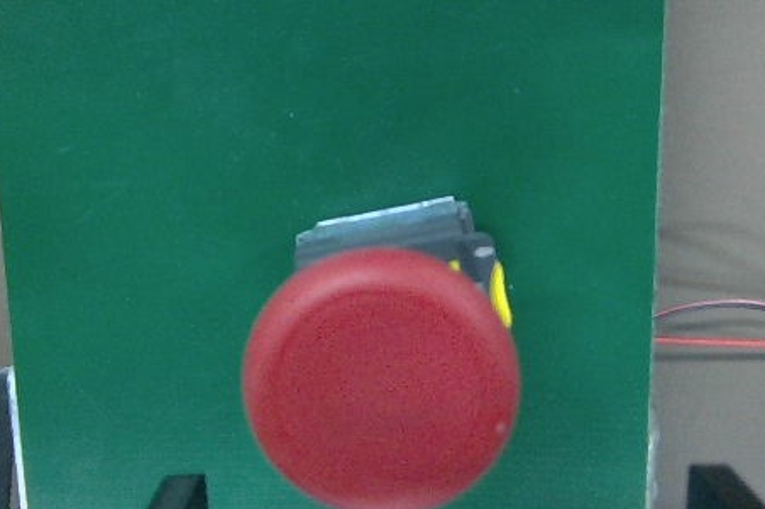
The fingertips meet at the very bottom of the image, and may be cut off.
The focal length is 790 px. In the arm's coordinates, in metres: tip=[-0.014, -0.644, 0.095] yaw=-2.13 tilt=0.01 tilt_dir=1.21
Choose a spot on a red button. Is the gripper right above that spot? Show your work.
Red button: pixel (383, 376)
Spot straight below the gripper: (436, 439)
Gap right in the image ≈ -0.011 m
Gap up in the image ≈ 0.029 m
Image right, in the arm's axes = (cos(yaw), sin(yaw)) = (cos(-2.13), sin(-2.13)) = (-0.531, -0.848)
Image up, in the arm's axes = (-sin(yaw), cos(yaw)) = (0.848, -0.531)
Move = gap right · image right + gap up · image up = -0.011 · (-0.531, -0.848) + 0.029 · (0.848, -0.531) = (0.030, -0.006) m
New position = tip + move = (-0.014, -0.644) + (0.030, -0.006) = (0.016, -0.650) m
Length of the move = √(0.030² + (-0.006)²) = 0.031 m
Lined up (within 0.02 m)? 0.031 ≥ 0.02, so no
